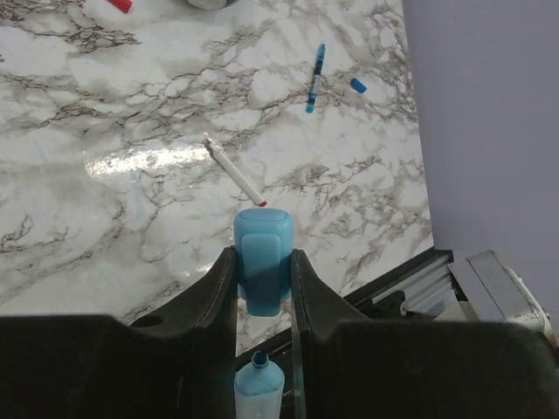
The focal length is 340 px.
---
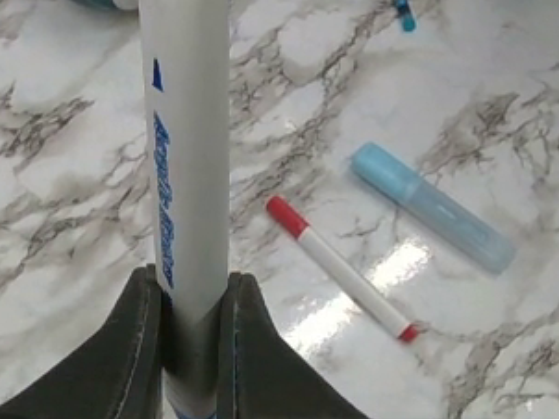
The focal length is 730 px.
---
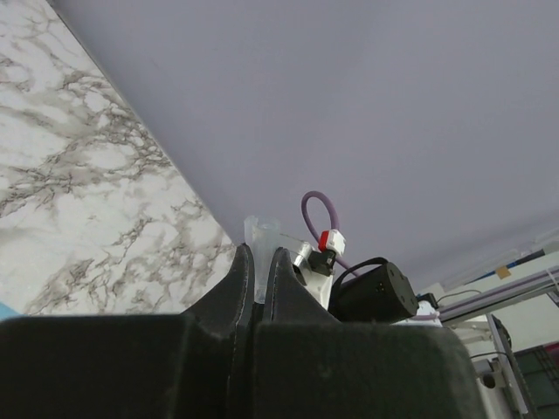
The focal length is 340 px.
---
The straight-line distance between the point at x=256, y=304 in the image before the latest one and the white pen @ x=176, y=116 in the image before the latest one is 1.4 inches.
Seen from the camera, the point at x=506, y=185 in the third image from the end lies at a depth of 26.1 inches.
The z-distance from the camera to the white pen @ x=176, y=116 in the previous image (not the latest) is 4.2 inches.
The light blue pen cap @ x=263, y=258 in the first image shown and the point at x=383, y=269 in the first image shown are 21.2 inches apart.
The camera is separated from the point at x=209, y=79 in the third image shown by 27.3 inches.
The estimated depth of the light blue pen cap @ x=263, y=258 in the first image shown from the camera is 5.2 inches.
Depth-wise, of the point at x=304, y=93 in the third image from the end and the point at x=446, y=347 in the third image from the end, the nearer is the point at x=446, y=347 in the third image from the end.
